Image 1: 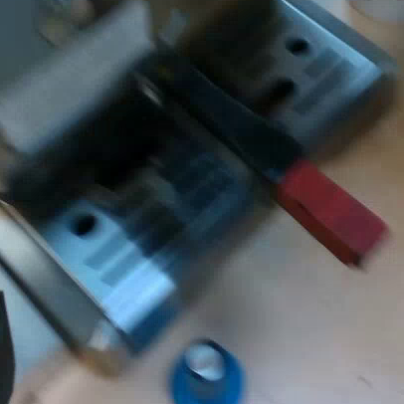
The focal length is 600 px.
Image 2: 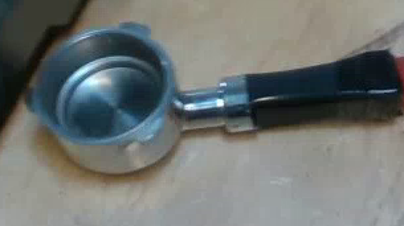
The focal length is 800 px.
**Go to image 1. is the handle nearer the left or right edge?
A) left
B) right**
B)

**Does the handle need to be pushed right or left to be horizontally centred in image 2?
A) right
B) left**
B)

